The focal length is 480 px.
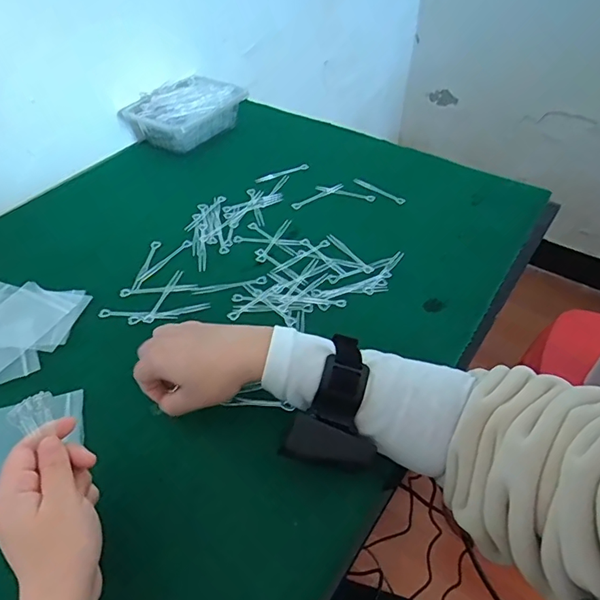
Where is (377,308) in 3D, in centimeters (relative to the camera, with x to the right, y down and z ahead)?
(8.5, 0.9, 53.1)

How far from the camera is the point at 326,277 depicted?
557 mm

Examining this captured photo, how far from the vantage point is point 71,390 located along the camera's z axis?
45.4cm

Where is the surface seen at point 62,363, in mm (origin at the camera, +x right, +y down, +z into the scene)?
(-234, 63, 475)

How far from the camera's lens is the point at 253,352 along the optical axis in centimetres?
36.8

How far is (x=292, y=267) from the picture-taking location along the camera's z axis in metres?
0.570

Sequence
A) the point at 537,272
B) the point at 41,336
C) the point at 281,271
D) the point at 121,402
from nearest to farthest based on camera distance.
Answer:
the point at 121,402
the point at 41,336
the point at 281,271
the point at 537,272

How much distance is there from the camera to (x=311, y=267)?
56.8cm

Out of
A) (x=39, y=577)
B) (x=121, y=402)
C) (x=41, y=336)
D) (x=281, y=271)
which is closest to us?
(x=39, y=577)

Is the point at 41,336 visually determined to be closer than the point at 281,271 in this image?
Yes

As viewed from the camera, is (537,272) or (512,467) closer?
(512,467)

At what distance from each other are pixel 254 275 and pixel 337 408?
22.9cm

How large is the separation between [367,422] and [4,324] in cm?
39.1

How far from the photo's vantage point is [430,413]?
0.365m

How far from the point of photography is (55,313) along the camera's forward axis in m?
0.515

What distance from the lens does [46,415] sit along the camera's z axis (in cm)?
34.8

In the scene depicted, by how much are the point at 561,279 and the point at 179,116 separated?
52.59 inches

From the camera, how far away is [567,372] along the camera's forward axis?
85.6 centimetres

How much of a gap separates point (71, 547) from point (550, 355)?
809 mm

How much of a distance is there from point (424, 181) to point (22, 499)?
23.55 inches

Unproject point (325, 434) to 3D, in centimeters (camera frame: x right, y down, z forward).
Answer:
(1.9, 10.2, 36.5)

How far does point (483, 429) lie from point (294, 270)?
29.2 cm

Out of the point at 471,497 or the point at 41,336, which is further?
the point at 41,336
